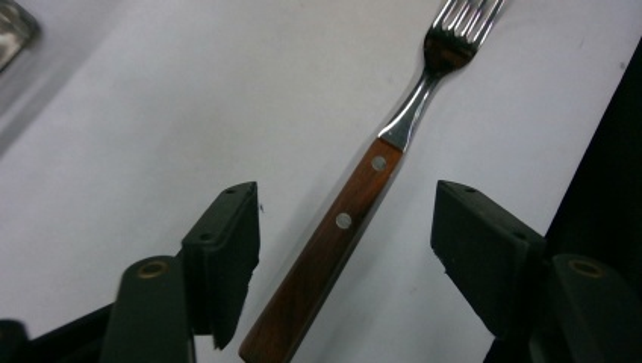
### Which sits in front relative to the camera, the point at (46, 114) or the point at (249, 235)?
the point at (249, 235)

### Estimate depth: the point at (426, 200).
about 13.8 centimetres

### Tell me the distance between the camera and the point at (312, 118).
about 14.5 centimetres

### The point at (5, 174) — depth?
about 13.8 centimetres

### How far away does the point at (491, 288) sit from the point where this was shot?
about 7.2 centimetres

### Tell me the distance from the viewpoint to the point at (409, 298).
about 12.9 centimetres

